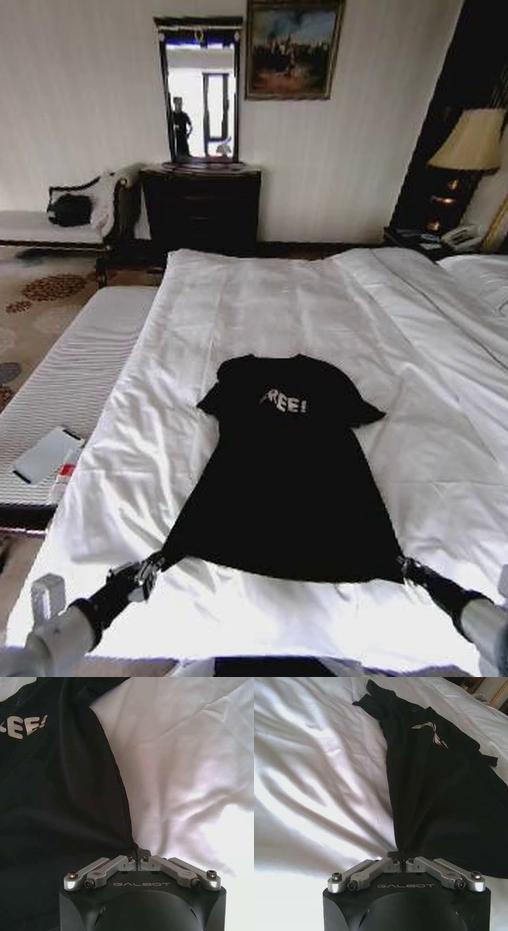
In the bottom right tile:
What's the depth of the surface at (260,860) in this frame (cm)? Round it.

20

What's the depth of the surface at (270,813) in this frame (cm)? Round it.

23

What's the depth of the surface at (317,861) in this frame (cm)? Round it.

22

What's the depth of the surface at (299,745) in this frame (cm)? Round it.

32

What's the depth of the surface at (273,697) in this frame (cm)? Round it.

37

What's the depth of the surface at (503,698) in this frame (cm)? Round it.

222

